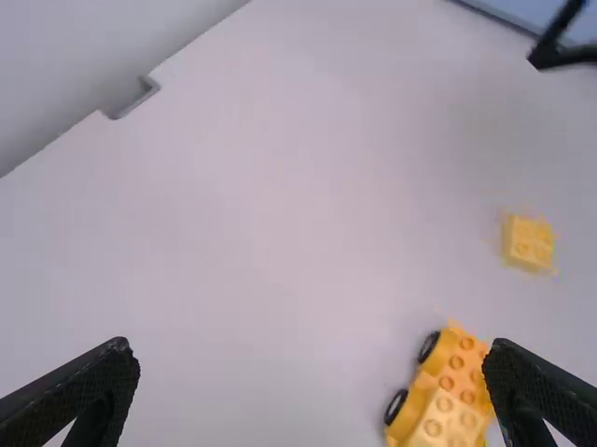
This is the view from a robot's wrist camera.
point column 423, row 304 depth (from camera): 290 mm.
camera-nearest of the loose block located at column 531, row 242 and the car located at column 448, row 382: The car.
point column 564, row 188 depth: 331 mm.
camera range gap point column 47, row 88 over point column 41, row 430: 302 mm.
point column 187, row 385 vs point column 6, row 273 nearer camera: Point column 187, row 385.
